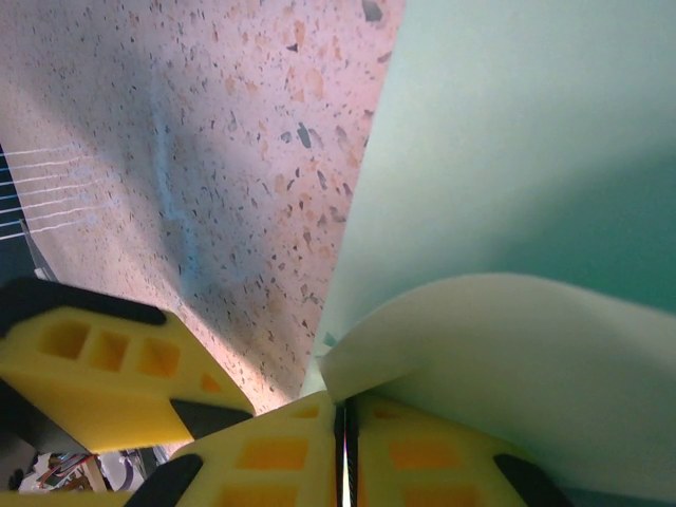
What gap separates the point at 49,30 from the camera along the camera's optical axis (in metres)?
0.191

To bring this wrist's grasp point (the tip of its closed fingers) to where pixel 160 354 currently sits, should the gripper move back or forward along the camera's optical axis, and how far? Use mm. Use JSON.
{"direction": "forward", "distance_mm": 19}

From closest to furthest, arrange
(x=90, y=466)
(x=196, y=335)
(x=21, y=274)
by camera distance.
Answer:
(x=196, y=335) < (x=90, y=466) < (x=21, y=274)

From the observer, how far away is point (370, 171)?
72mm

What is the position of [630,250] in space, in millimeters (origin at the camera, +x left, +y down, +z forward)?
(-33, -1, 47)

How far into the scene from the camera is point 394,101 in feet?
0.212

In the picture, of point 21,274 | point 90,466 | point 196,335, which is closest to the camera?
point 196,335

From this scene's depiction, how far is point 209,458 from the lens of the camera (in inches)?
2.43

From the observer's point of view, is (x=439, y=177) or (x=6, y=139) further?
(x=6, y=139)

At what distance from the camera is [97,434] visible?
0.117 metres

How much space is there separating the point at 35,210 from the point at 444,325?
0.494 meters

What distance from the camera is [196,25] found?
9.9cm

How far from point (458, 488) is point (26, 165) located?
45.3 centimetres

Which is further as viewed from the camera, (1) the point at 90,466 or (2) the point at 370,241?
(1) the point at 90,466

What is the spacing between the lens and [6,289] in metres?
0.103

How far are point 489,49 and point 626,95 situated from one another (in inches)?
0.67

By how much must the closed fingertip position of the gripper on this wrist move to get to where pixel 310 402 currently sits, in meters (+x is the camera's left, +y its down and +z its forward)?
(0.007, -0.006, -0.011)

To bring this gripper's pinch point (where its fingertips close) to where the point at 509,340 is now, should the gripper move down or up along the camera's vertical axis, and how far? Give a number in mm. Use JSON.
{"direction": "up", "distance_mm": 22}

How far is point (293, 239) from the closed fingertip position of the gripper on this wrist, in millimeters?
41

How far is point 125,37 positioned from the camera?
13.1cm

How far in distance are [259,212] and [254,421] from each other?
51mm

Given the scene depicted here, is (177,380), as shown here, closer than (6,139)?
Yes

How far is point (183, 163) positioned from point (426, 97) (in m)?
0.091

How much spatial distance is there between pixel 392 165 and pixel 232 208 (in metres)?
0.058

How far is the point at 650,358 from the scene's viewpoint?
0.049 m

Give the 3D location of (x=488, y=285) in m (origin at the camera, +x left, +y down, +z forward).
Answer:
(-0.022, 0.004, 0.062)

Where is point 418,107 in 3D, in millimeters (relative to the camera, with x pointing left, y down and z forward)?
(-12, -22, 62)
